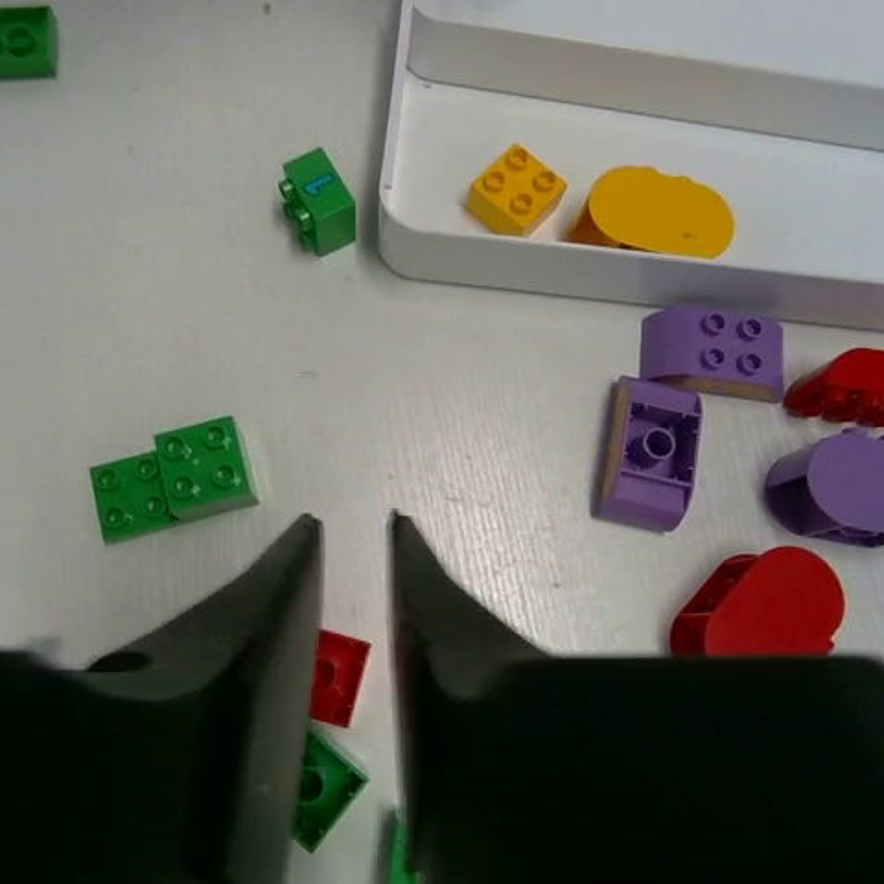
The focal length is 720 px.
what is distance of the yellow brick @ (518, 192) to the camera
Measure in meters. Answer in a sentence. The camera is separated from the yellow brick @ (518, 192) by 0.316 m.
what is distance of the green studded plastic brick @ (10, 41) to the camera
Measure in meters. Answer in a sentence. The camera is separated from the green studded plastic brick @ (10, 41) by 0.346 m.
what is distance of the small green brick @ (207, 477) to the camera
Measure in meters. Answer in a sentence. The camera is separated from the small green brick @ (207, 477) by 0.276 m.
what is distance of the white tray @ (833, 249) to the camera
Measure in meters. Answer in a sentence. The camera is separated from the white tray @ (833, 249) by 0.342 m.
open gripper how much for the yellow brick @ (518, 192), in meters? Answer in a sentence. The physical width of the yellow brick @ (518, 192) comes out to 0.037 m.
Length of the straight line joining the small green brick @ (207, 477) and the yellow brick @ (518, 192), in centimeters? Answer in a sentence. A string stretched from the small green brick @ (207, 477) to the yellow brick @ (518, 192) would measure 18.1 cm.
